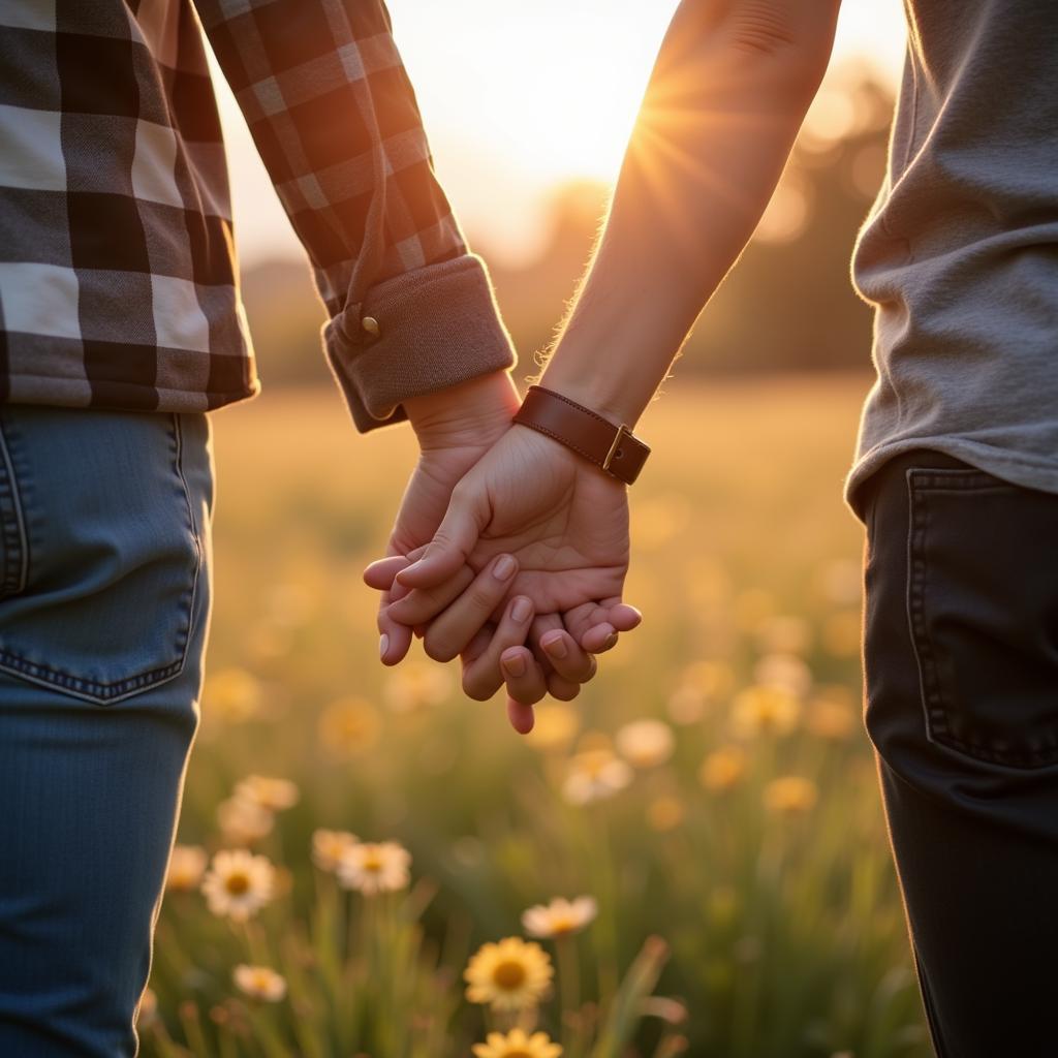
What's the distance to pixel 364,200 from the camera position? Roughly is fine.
~860 millimeters
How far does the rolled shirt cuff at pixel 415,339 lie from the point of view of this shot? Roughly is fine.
~876 millimeters
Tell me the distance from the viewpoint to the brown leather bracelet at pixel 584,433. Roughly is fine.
~909 millimeters
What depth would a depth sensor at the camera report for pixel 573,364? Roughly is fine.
~903 millimeters
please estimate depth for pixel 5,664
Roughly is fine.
~714 millimeters
